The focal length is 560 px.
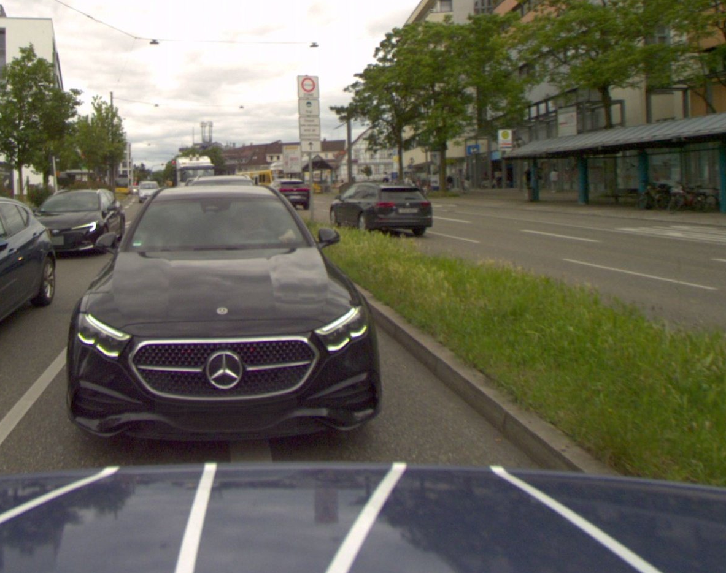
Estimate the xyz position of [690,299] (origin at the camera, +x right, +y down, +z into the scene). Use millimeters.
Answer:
(4215, 49, 9298)

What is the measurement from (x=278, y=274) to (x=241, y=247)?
47.6 inches

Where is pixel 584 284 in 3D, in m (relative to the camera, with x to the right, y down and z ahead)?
(3.20, -0.13, 10.06)

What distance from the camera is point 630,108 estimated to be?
40504 millimetres

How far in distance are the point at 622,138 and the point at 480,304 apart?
75.5 feet

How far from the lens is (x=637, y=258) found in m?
13.7

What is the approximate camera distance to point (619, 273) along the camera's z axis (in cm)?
1149

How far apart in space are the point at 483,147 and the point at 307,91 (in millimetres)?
51605

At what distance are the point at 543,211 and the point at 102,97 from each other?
41222mm

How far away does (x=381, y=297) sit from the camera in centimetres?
707

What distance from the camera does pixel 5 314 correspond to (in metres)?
5.06

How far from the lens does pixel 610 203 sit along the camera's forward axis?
1217 inches

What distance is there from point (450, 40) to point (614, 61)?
38.0 ft

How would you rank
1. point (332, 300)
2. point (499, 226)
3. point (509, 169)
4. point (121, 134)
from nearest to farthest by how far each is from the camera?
point (332, 300) → point (499, 226) → point (121, 134) → point (509, 169)

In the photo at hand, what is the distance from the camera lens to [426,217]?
1464 centimetres

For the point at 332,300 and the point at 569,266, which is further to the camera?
the point at 569,266

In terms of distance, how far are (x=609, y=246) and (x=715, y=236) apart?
4722mm

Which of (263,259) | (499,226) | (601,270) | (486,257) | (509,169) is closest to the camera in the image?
(263,259)

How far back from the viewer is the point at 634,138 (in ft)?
83.5

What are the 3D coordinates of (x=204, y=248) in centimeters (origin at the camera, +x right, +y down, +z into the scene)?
(-160, -35, 540)

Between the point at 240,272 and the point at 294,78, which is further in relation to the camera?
the point at 294,78

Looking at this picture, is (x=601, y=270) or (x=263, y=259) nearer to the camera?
(x=263, y=259)

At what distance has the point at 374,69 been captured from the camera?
45.0 m
